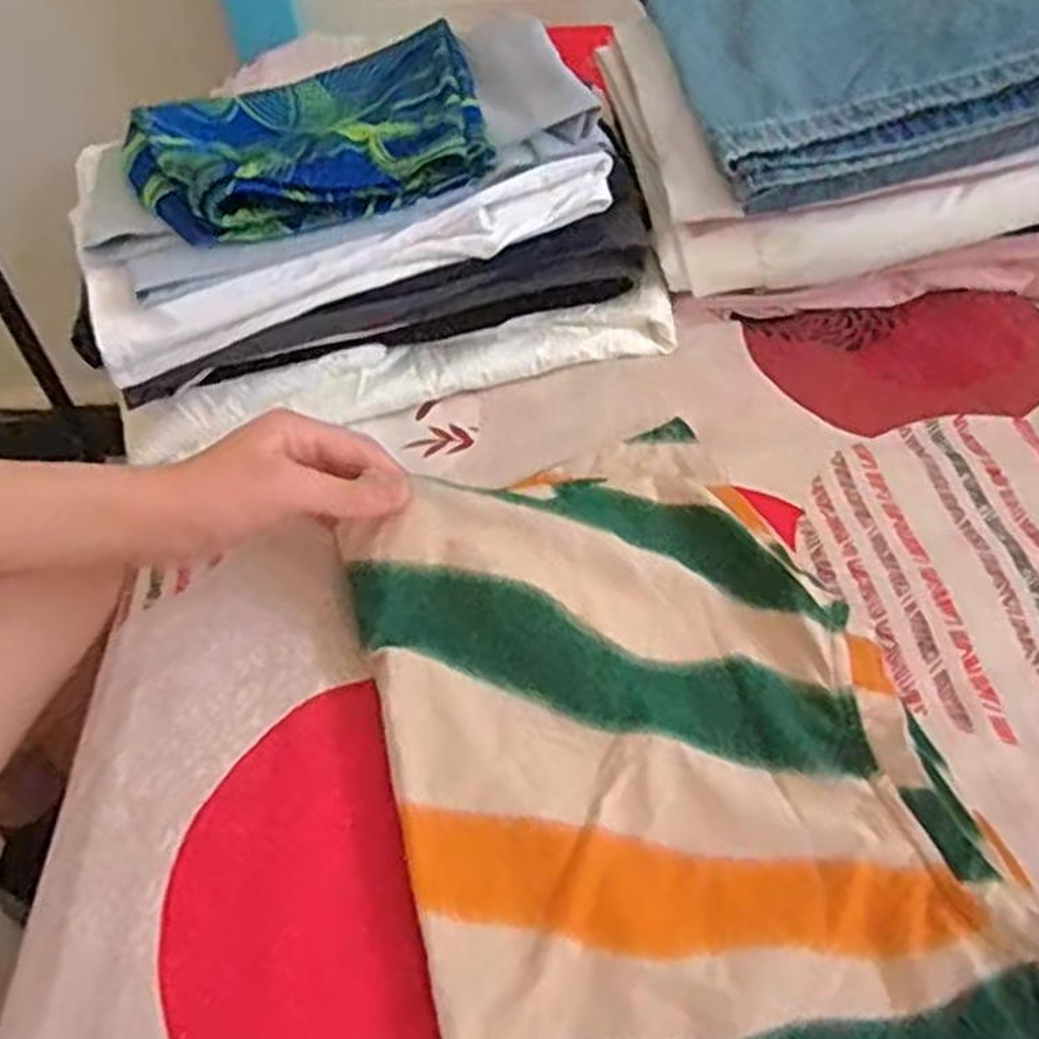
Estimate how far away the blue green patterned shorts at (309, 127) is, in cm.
61.3
